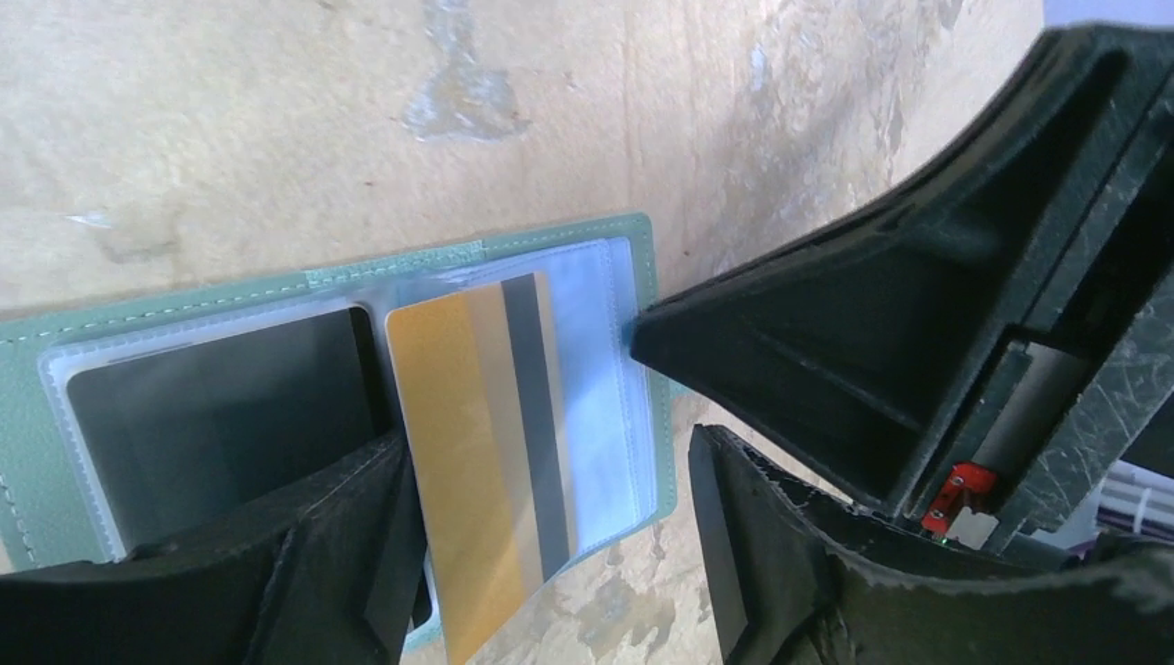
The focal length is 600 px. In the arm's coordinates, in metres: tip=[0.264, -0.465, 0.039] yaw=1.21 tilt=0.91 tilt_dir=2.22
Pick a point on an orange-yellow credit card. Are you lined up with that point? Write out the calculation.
Orange-yellow credit card: at (475, 353)
Where the gripper would land if lowered straight down: (535, 421)
Gap right in the picture ≈ -0.019 m
Gap up in the picture ≈ 0.020 m
Picture right, in the arm's axes = (cos(yaw), sin(yaw)) = (cos(1.21), sin(1.21)) = (0.353, 0.936)
Picture up, in the arm's axes = (-sin(yaw), cos(yaw)) = (-0.936, 0.353)
Move = gap right * picture right + gap up * picture up = -0.019 * (0.353, 0.936) + 0.020 * (-0.936, 0.353) = (-0.025, -0.011) m
New position = tip + move = (0.264, -0.465) + (-0.025, -0.011) = (0.239, -0.476) m
Distance to move = sqrt((-0.025)^2 + (-0.011)^2) = 0.027 m
Lined up (within 0.02 m)? 0.027 >= 0.02, so no
